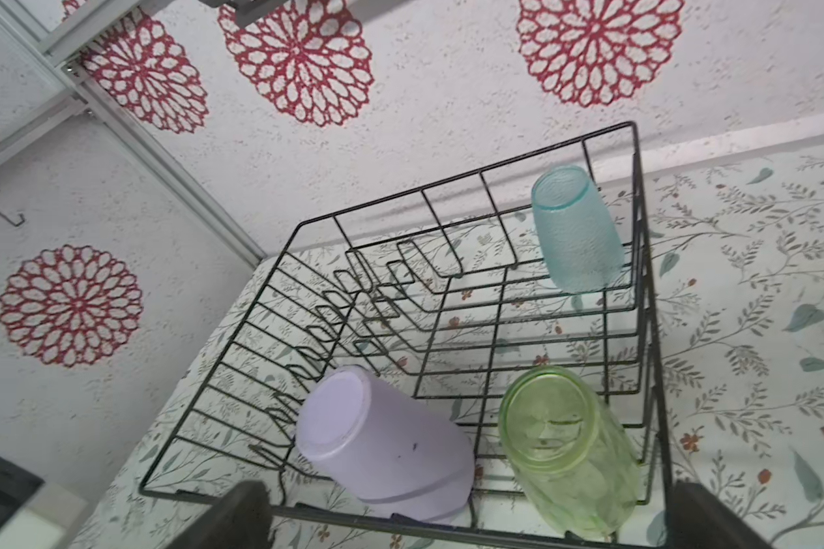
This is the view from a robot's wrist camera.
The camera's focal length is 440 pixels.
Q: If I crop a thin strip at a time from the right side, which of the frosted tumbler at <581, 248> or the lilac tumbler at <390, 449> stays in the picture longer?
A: the lilac tumbler
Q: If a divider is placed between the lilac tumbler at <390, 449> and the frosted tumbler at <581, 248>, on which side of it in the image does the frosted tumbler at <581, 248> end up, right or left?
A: right
